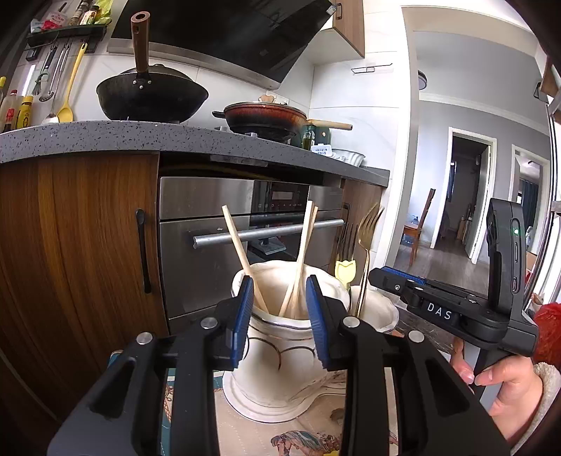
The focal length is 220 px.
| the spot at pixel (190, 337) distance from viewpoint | 7.0 centimeters. |
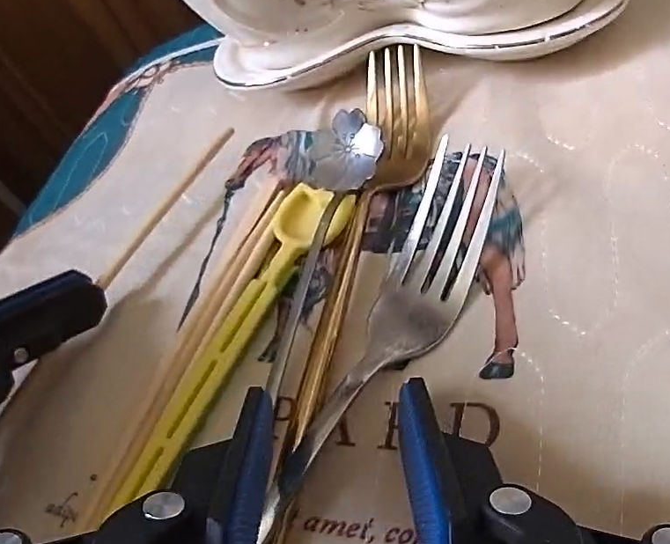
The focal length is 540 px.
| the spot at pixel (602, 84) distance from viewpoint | 16.3 centimeters. |
